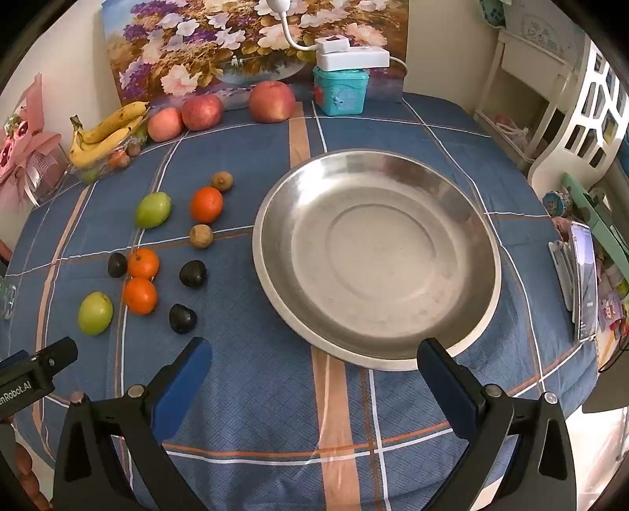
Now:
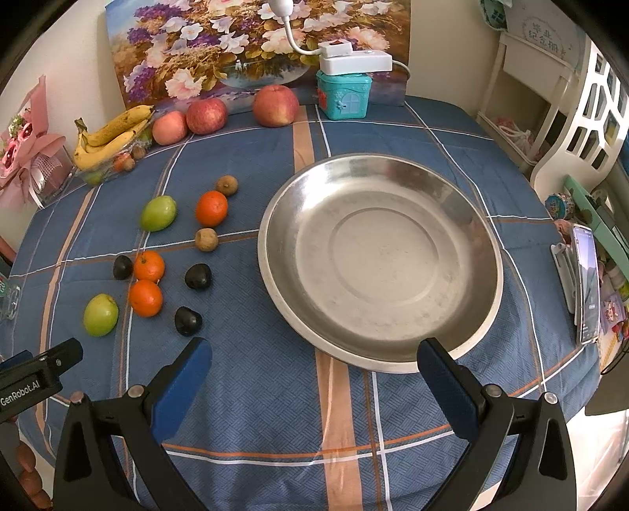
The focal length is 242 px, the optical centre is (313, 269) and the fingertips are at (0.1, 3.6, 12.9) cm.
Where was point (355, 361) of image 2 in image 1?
[353, 359]
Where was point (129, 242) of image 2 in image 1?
[124, 239]
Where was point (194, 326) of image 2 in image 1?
[189, 324]
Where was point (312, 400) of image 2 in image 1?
[308, 398]
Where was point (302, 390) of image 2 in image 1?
[298, 388]
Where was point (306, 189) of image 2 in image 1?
[302, 185]
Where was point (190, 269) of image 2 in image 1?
[184, 265]
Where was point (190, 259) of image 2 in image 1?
[185, 256]
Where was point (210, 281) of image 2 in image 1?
[204, 278]
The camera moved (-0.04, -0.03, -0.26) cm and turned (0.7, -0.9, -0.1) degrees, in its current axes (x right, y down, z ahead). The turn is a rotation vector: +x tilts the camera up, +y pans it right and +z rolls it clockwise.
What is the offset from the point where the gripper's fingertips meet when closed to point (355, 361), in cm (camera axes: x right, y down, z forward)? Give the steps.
Match in image 1: (353, 359)
Lens distortion: small
Corrected for the turn = (353, 359) rotated by (-0.7, 0.9, 0.1) degrees = (357, 363)
Shift in x = 357 - 355 = 2 px, too small to triangulate
Estimated depth ≈ 14.8 cm
Right of the camera ≈ 2.8 cm
Down from the camera ≈ 6.0 cm
Offset = (right, down, depth) - fingertips = (2.8, 6.0, 14.8) - (0.1, 3.6, 12.9) = (2.7, 2.4, 1.9) cm
Between the fingers? no
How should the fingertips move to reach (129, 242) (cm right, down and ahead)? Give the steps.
Match in image 1: (124, 239)
Lens distortion: too large to triangulate
Estimated depth ≈ 23.9 cm
Right of the camera ≈ -23.2 cm
Down from the camera ≈ -3.4 cm
Offset = (right, down, depth) - fingertips = (-23.2, -3.4, 23.9) - (0.1, 3.6, 12.9) = (-23.3, -7.0, 11.0) cm
Between the fingers? no
